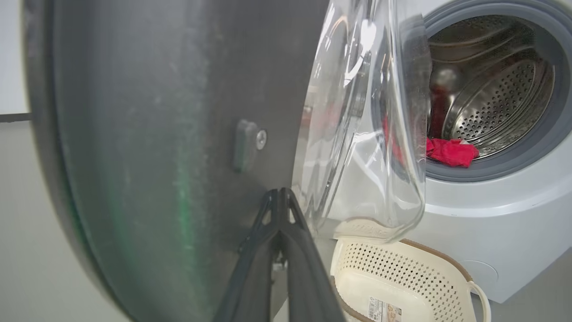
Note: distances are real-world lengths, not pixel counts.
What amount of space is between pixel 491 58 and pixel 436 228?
0.482m

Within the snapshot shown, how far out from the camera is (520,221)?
40.6 centimetres

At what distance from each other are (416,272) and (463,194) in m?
0.219

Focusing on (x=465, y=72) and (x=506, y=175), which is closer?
(x=506, y=175)

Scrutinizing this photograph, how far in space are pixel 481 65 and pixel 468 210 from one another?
0.418 metres

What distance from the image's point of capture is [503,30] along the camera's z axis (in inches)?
19.35

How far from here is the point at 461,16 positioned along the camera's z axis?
1.119 ft

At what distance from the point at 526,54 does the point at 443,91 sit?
0.669ft

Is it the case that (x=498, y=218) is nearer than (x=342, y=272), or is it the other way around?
(x=498, y=218)

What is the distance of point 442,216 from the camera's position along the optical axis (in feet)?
1.557

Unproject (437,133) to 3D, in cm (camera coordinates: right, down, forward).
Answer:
(50.1, -7.4, 71.1)

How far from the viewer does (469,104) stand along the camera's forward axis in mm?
649

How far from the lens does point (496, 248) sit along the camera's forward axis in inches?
17.71

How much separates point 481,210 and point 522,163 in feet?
0.393

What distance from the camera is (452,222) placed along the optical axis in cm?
46.9

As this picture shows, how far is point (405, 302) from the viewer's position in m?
0.511

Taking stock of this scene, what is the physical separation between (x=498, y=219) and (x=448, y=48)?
0.449 meters

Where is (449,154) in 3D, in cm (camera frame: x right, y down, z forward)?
(36.1, -0.3, 47.4)

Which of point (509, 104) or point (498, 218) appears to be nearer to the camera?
point (498, 218)

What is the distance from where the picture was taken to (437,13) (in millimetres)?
350

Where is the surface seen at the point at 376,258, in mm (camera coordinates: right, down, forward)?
(231, 260, 553)
